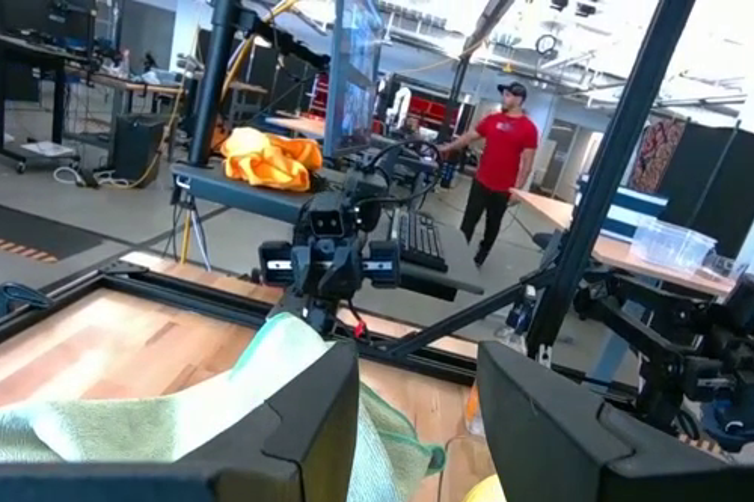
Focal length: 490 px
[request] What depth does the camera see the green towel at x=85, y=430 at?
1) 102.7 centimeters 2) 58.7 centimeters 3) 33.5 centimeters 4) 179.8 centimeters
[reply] 3
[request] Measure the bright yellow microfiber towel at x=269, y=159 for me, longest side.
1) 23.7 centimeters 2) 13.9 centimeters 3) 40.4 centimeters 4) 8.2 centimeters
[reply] 1
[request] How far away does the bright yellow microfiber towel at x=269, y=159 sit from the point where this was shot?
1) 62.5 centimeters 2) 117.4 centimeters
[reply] 2
